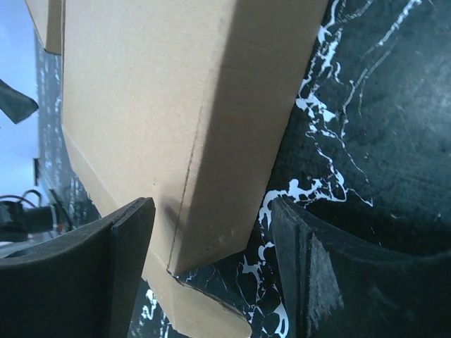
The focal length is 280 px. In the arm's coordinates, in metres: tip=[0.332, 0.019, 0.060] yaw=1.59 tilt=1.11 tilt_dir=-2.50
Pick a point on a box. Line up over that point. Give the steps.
Box: pixel (180, 88)
Going straight down, the gripper lands at: (210, 202)
Gap right in the image ~ -0.002 m
Gap up in the image ~ 0.057 m
Image right, in the arm's axes = (cos(yaw), sin(yaw)) = (cos(1.59), sin(1.59)) = (-0.019, 1.000)
Image up, in the arm's axes = (-sin(yaw), cos(yaw)) = (-1.000, -0.019)
Move = gap right * image right + gap up * image up = -0.002 * (-0.019, 1.000) + 0.057 * (-1.000, -0.019) = (-0.057, -0.003) m
Target = tip + move = (0.332, 0.019) + (-0.057, -0.003) = (0.275, 0.016) m
Length of the move = sqrt((-0.057)**2 + (-0.003)**2) = 0.057 m
Lined up before the move (within 0.02 m)? 0.057 >= 0.02, so no
